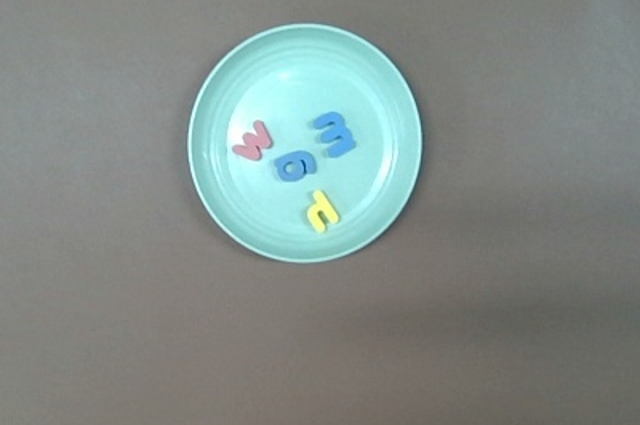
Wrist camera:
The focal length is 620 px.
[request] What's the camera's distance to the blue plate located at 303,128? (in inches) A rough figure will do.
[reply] Estimated at 21 in.
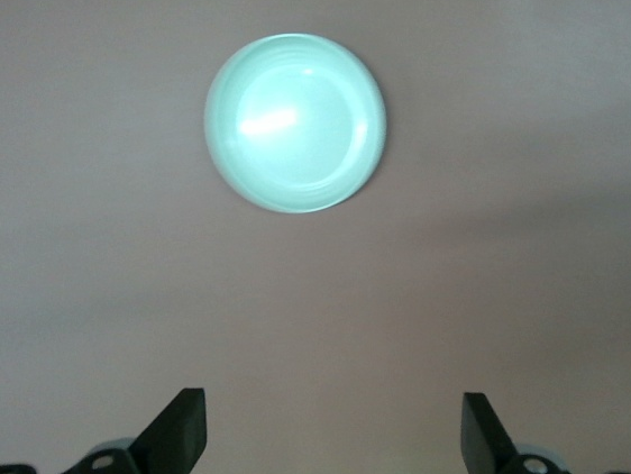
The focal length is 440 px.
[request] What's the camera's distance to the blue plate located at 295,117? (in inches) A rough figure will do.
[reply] Estimated at 20 in.
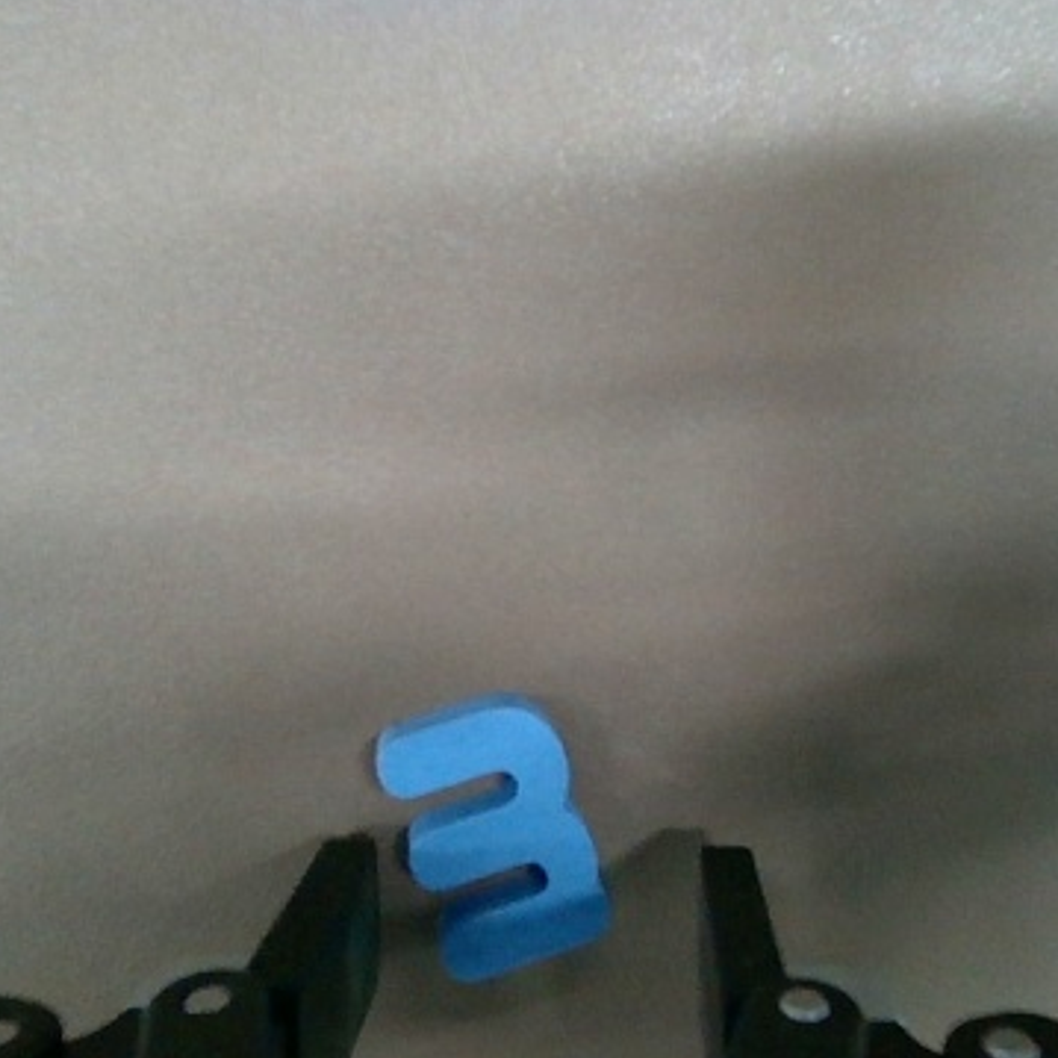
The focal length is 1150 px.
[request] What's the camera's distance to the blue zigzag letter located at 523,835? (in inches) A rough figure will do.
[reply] Estimated at 6 in.
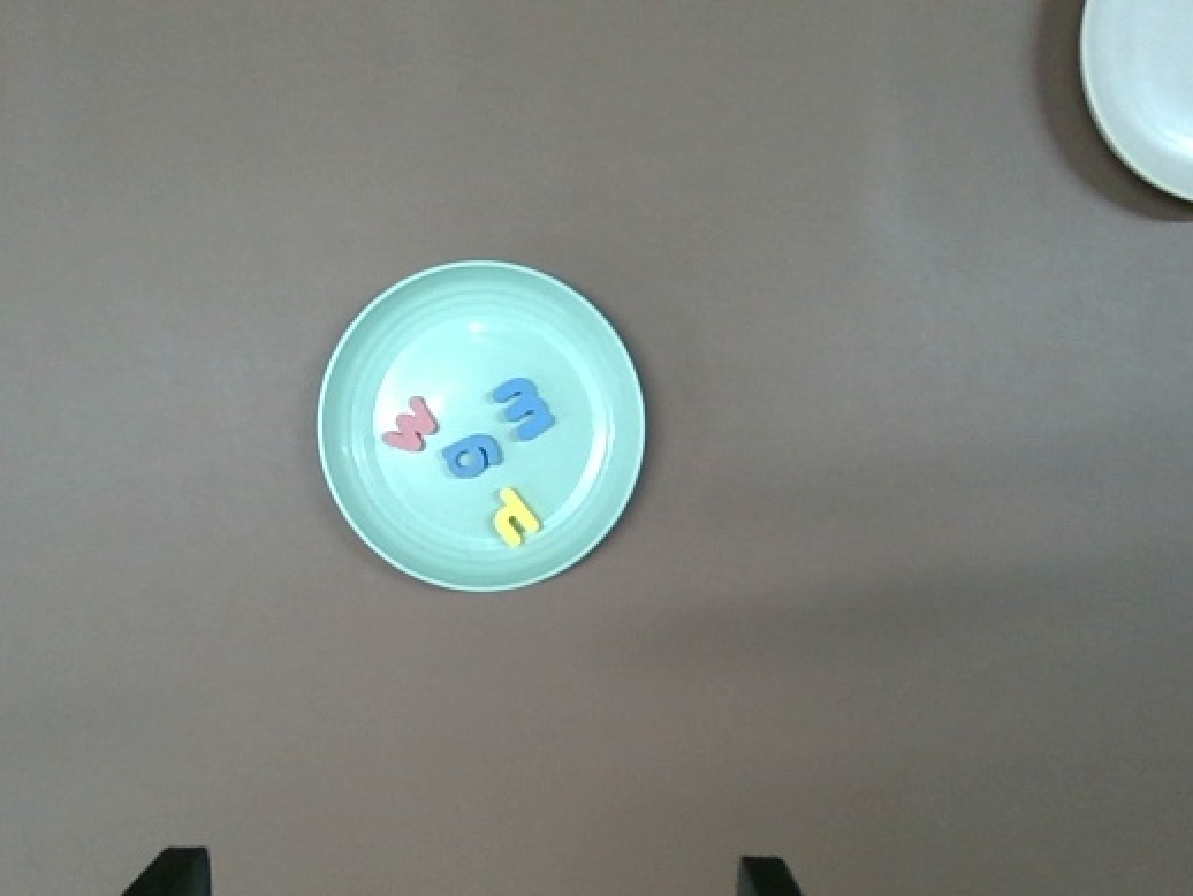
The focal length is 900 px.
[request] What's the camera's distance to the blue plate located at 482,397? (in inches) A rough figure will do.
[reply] Estimated at 22 in.
